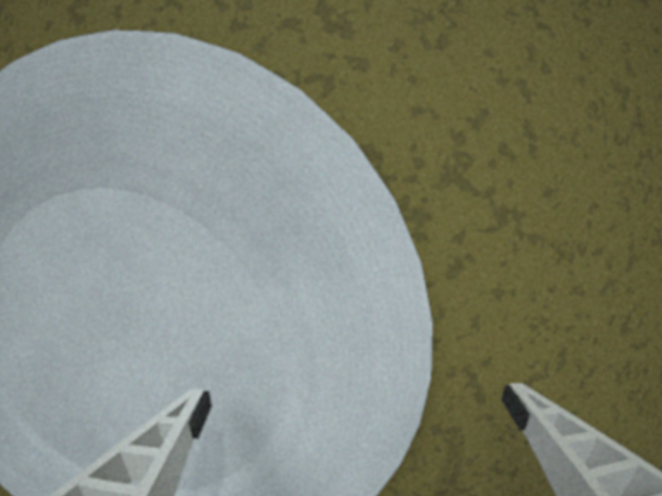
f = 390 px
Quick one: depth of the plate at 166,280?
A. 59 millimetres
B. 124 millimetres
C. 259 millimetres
B.
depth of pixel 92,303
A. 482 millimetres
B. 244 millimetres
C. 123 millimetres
C.
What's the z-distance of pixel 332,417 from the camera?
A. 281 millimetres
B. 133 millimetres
B.
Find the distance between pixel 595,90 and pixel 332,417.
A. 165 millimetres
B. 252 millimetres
A.
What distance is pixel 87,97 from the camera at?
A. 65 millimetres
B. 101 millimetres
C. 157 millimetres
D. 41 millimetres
B.
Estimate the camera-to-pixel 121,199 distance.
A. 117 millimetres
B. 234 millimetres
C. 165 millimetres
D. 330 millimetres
A.
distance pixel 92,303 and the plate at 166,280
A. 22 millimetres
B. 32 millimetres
B.
